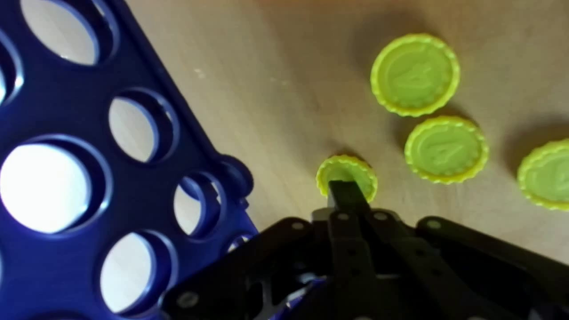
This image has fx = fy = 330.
Using top-left origin pixel coordinates, which of the yellow disc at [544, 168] or the yellow circle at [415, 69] has the maximum vertical coordinate?
the yellow disc
If the yellow disc is to end up where the yellow circle is now, must it go left or right in the camera view?
left
If the yellow circle and the yellow disc traded places in a tray, with the yellow disc moving to where the yellow circle is, which way in the image would the yellow disc move, right or left?
left
